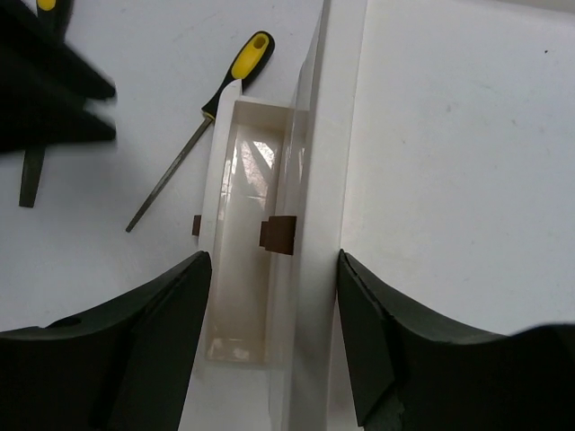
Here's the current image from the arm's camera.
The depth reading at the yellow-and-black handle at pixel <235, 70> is 36.9 cm.
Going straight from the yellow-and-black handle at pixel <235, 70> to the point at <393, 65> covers 25.3 cm.
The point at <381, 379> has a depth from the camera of 8.3 cm.
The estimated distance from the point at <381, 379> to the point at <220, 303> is 31.6 cm.
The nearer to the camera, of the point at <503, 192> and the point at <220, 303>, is the point at <503, 192>.
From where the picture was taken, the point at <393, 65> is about 15.5 cm away.
